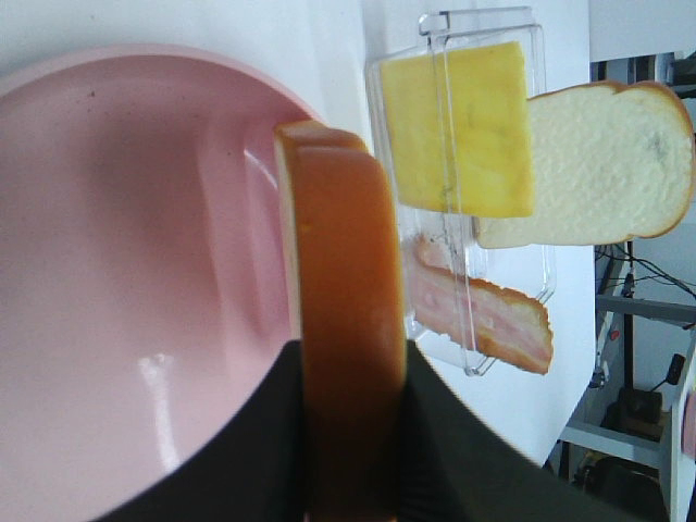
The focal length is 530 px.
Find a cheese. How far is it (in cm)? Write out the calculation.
Location: (464, 163)
Opposite edges: (450, 51), (466, 213)
Size in the image = √((466 − 450)² + (213 − 51)²) = 163 px
True size ≈ 7.9 cm
Distance = focal length × true size / size in the image = 530 × 7.9 / 163 = 25.7 cm
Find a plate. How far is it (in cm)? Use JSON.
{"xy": [146, 321], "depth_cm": 19.7}
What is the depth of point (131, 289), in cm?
19.1
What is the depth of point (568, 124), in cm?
33.6
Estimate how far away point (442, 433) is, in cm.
8.0
